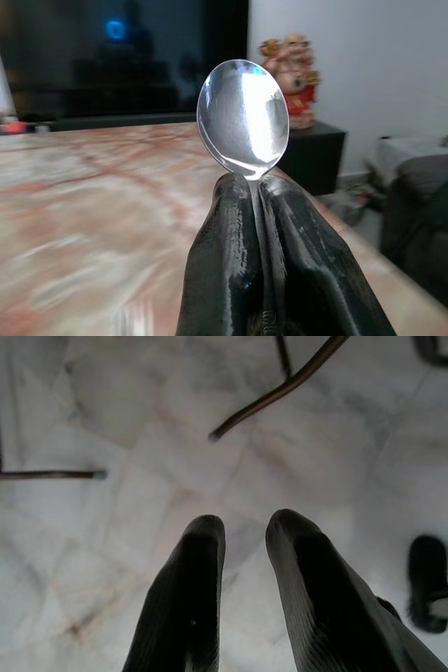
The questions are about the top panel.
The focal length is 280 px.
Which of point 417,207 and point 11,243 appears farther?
point 417,207

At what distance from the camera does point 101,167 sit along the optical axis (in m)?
0.531

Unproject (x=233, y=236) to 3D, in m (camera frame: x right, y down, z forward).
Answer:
(0.002, 0.016, 0.064)

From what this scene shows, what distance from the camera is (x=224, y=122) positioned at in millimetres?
123

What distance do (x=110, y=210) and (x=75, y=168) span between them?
188mm

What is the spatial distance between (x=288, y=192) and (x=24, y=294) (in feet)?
0.958

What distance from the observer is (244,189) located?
86 millimetres

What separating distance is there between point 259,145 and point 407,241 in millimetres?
898

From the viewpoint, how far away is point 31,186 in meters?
0.461

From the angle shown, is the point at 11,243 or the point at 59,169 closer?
the point at 11,243

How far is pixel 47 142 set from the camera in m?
0.790

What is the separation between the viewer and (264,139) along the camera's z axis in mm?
124

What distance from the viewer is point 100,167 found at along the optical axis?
531 millimetres

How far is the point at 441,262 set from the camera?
31.60 inches

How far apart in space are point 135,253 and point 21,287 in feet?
0.348

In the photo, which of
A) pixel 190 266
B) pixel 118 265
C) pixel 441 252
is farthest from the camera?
pixel 441 252

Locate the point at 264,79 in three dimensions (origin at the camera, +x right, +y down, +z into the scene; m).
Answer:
(0.019, -0.040, 0.130)

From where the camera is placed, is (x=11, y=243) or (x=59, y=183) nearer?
(x=11, y=243)

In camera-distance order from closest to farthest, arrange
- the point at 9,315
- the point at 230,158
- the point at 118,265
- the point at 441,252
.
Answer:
the point at 230,158 → the point at 9,315 → the point at 118,265 → the point at 441,252

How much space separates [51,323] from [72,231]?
13.4 cm

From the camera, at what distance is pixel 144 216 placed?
0.378m

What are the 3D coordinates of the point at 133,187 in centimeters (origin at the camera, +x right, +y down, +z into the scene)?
(-14.6, 3.6, 45.7)

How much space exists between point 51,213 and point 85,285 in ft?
0.543
